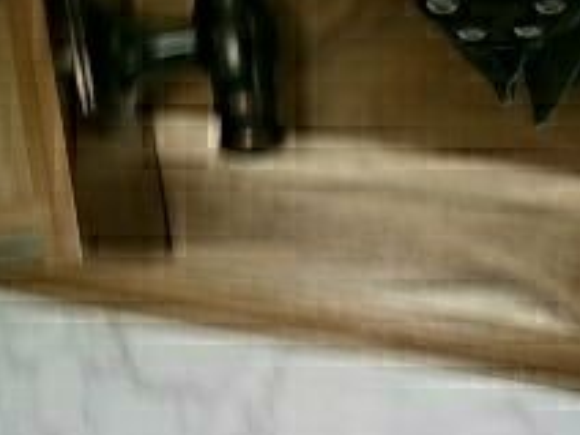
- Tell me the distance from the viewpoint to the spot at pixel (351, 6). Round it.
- 35 centimeters
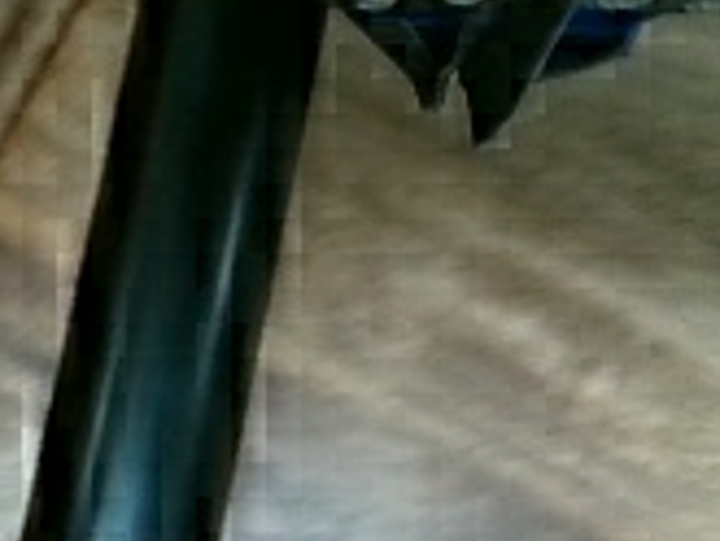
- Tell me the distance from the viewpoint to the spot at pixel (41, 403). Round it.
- 21 centimeters
